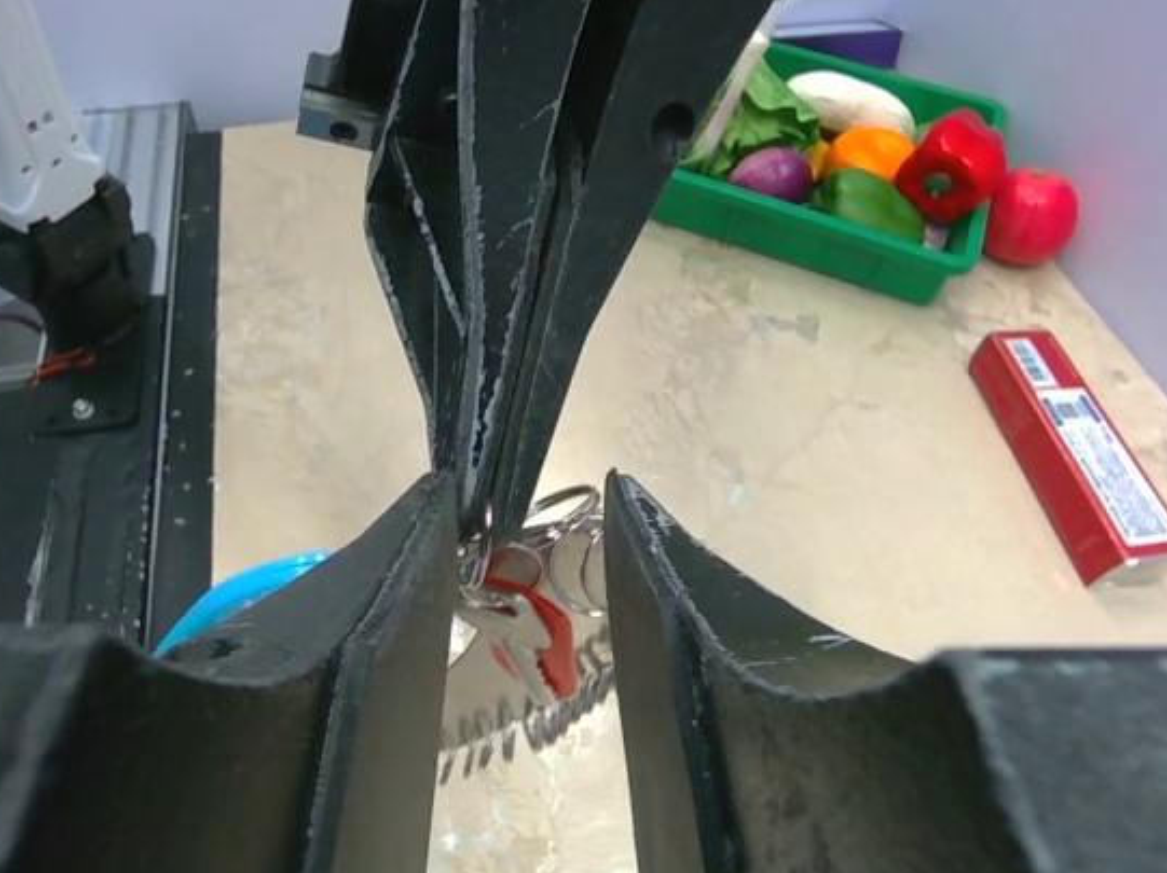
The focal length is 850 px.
> Okay, and how long is the long red box? I need it in centimeters. Tell me briefly.
18.9 cm or so.
> How wide should I open the fingers to get around the long red box? I need it in centimeters. Tell me briefly.
About 6.2 cm across.
